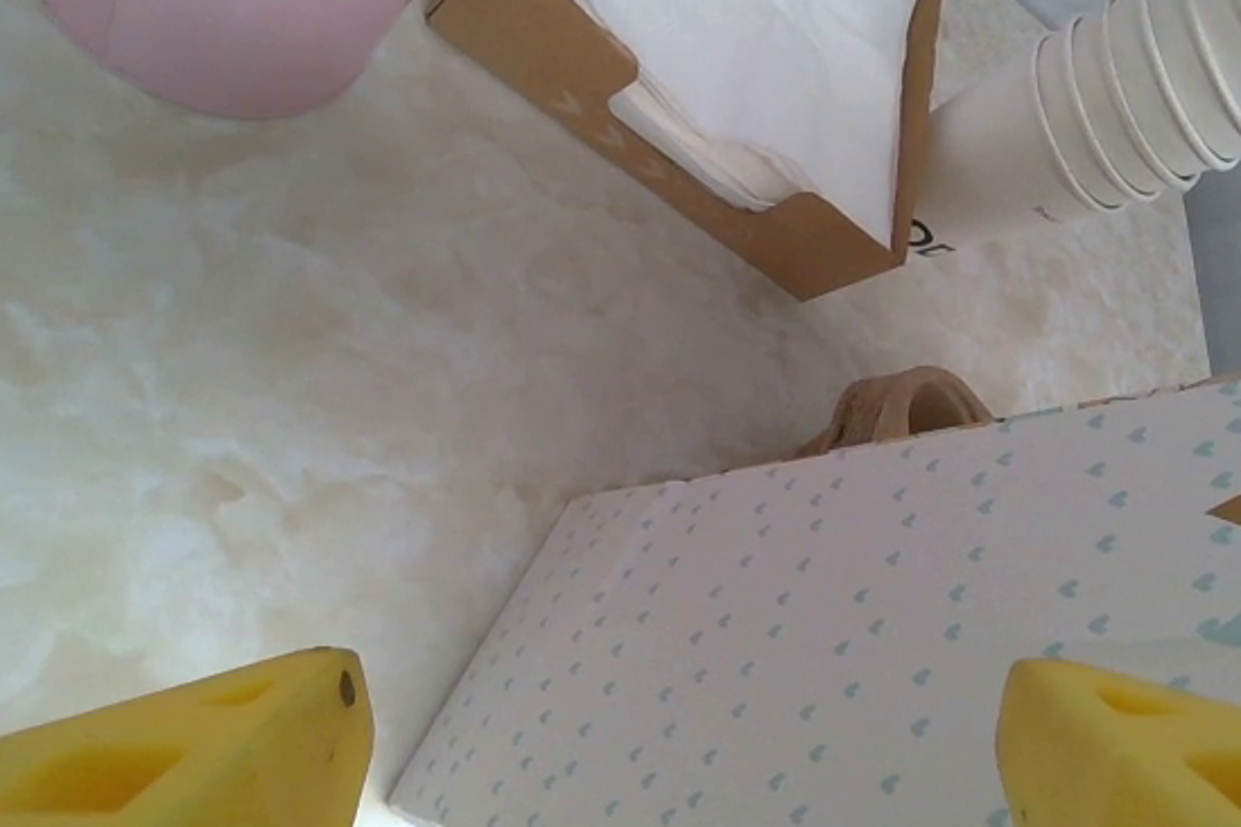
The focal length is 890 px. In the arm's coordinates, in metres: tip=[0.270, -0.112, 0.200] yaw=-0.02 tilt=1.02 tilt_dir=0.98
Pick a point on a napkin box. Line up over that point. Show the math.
Napkin box: at (500, 10)
Where the gripper would land: (203, 685)
Offset right in the image ≈ 0.045 m
Offset up in the image ≈ 0.216 m
Image right, in the arm's axes = (cos(yaw), sin(yaw)) = (cos(-0.02), sin(-0.02)) = (1.000, -0.020)
Image up, in the arm's axes = (-sin(yaw), cos(yaw)) = (0.020, 1.000)
Move = offset right · image right + offset up · image up = 0.045 · (1.000, -0.020) + 0.216 · (0.020, 1.000) = (0.049, 0.215) m
New position = tip + move = (0.270, -0.112) + (0.049, 0.215) = (0.319, 0.103) m
Distance to move = √(0.049² + 0.215²) = 0.221 m
Lined up to begin with (within 0.02 m)? 0.221 ≥ 0.02, so no
